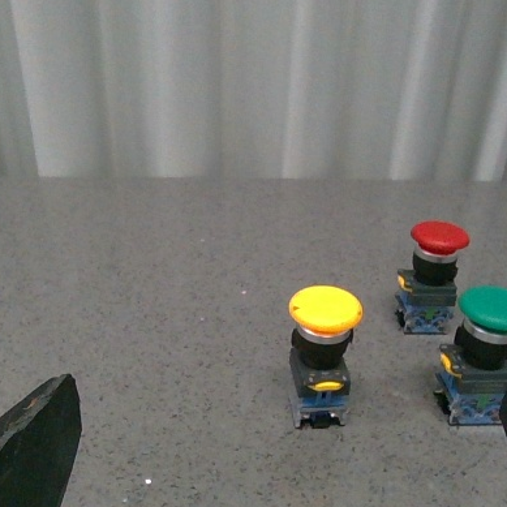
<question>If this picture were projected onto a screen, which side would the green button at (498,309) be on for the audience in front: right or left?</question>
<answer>right</answer>
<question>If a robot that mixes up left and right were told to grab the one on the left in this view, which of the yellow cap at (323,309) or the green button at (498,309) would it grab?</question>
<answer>the green button</answer>
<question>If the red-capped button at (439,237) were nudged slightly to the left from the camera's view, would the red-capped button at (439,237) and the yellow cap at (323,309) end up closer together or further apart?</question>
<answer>closer together</answer>
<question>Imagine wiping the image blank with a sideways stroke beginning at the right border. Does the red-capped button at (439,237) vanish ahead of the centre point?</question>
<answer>yes</answer>
